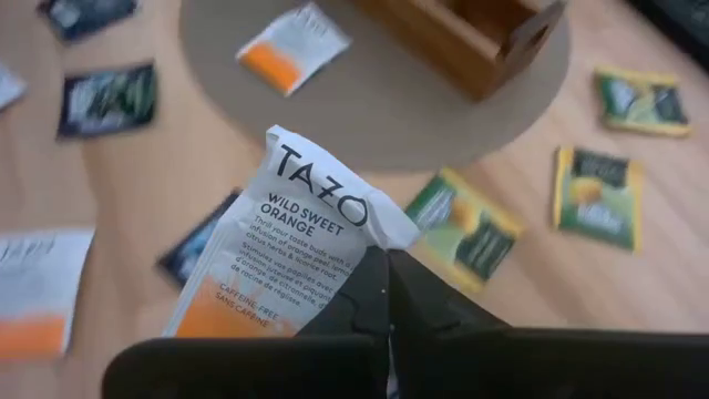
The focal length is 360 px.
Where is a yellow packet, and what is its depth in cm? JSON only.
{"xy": [599, 177], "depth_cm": 28.1}
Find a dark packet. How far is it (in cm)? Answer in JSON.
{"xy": [109, 95], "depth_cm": 29.8}
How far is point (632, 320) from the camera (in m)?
0.24
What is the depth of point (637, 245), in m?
0.26
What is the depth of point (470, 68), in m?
0.29
